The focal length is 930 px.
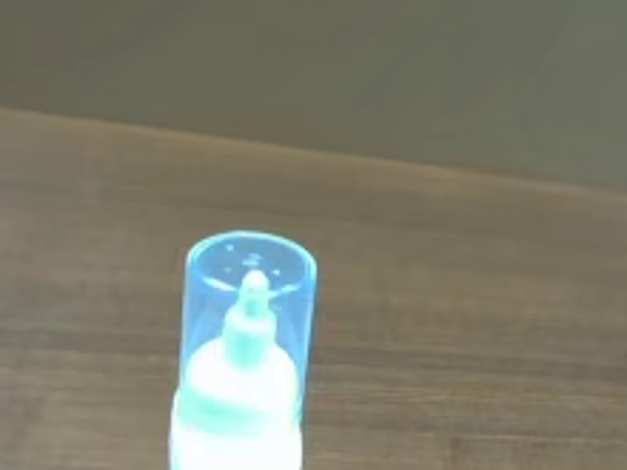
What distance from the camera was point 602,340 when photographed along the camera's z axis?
46.3 cm

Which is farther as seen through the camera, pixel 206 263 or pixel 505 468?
pixel 505 468

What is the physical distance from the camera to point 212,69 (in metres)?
0.60

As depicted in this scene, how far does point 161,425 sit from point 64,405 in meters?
0.04

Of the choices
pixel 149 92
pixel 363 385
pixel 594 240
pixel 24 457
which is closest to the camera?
pixel 24 457

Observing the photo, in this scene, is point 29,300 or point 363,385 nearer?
point 363,385

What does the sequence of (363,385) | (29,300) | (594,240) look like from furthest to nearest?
(594,240)
(29,300)
(363,385)

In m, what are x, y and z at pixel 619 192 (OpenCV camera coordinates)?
(0.217, -0.030, 0.632)

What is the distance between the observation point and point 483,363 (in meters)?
0.43

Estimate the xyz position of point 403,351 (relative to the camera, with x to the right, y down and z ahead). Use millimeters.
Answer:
(43, 55, 433)

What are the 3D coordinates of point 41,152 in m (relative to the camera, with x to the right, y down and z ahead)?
(-0.155, -0.048, 0.567)

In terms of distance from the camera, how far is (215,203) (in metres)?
0.54

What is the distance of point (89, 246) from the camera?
1.579 ft

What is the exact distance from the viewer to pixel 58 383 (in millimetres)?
388

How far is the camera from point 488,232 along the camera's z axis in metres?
0.55

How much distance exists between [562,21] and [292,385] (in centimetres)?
43.7

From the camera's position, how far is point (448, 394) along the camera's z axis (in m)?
0.41

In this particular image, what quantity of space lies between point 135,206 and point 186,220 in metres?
0.03

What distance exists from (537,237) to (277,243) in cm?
36.3

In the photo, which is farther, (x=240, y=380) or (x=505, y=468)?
(x=505, y=468)

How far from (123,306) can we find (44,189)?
4.68 inches

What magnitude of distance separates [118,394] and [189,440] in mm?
179

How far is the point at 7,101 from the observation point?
2.017 ft
